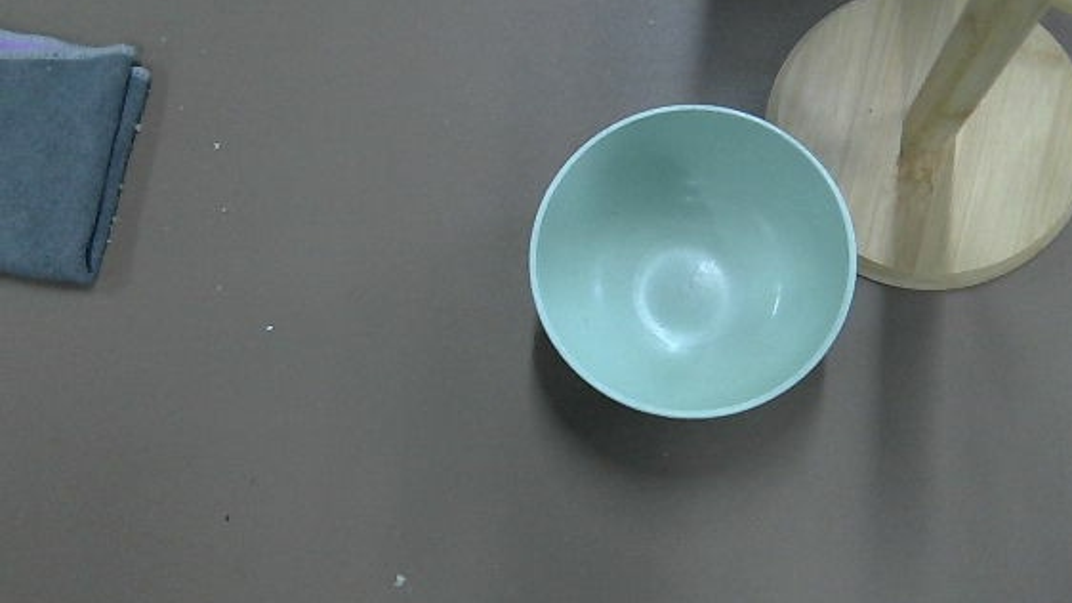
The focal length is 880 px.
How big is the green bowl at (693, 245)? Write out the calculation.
Real span ≈ 13.3 cm
Edge pixels: (531, 261), (855, 261)
Apparent span = 855 - 531 = 324 px
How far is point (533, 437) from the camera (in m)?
0.412
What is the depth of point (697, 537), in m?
0.397
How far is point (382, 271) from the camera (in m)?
0.432
